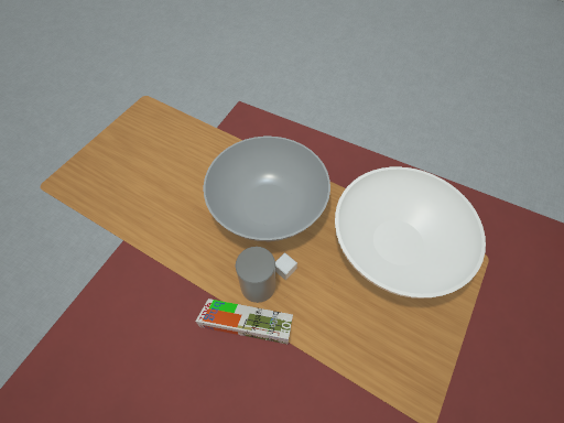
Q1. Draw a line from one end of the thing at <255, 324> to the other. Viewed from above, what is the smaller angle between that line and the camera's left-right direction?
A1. 11 degrees

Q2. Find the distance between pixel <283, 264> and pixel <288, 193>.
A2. 14.0 centimeters

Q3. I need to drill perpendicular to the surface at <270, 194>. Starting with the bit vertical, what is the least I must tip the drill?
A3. 0 degrees

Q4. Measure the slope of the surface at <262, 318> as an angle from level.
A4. 38 degrees

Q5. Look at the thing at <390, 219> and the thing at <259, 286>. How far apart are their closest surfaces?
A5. 9.6 centimeters

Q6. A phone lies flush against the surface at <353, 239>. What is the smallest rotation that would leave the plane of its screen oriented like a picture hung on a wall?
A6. 55 degrees

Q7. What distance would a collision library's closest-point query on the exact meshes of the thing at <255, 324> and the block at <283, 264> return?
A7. 4.7 centimeters

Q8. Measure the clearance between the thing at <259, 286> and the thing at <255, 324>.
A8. 0.7 centimeters

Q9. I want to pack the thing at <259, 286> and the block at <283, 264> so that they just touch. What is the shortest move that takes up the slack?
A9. 0.7 centimeters

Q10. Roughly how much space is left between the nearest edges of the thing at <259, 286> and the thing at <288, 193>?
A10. 1.8 centimeters

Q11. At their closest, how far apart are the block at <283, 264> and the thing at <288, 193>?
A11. 2.0 centimeters

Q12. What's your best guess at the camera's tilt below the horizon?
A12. 59 degrees

